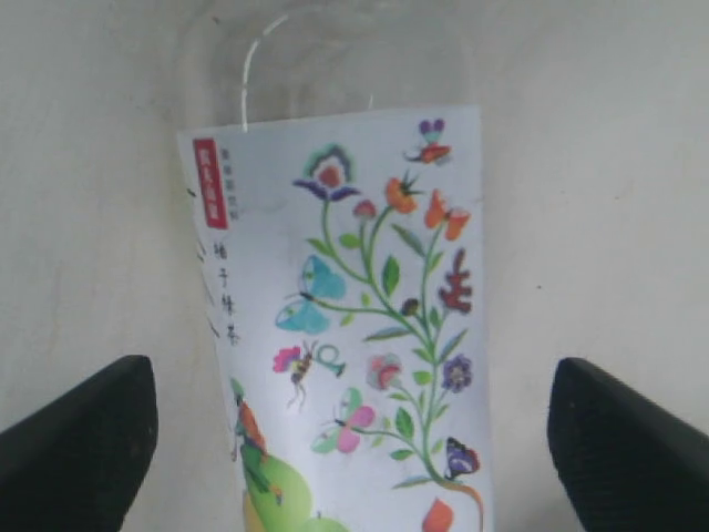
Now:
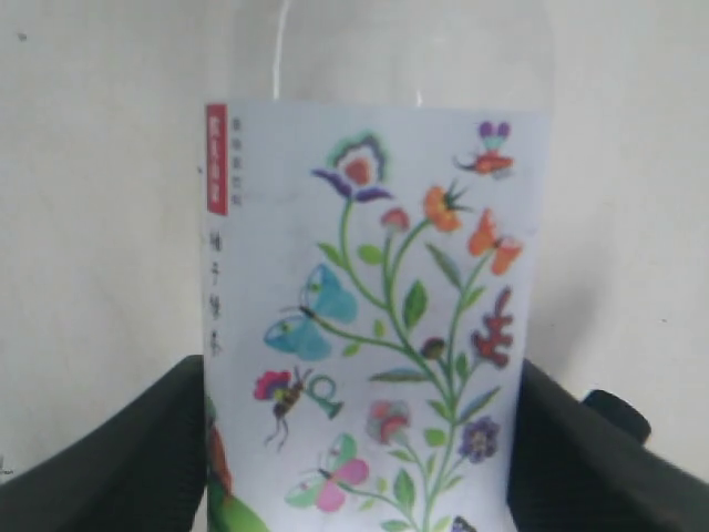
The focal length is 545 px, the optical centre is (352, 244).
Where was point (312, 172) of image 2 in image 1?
moved
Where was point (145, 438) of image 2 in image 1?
on the gripper
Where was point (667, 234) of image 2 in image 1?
out of view
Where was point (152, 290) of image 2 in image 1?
hidden
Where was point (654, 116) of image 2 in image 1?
out of view
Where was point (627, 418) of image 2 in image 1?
out of view
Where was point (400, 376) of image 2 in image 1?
moved
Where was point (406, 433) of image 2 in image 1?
moved
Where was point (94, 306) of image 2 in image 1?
[174, 325]
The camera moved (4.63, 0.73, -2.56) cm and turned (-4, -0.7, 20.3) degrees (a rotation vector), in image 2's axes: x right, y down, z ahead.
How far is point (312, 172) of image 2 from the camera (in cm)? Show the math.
In image 1: it moved, so can't triangulate
Depth by eye: about 7.3 cm
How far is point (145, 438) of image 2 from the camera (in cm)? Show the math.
In image 1: it moves with the camera, so can't triangulate
Depth by eye: about 7.8 cm
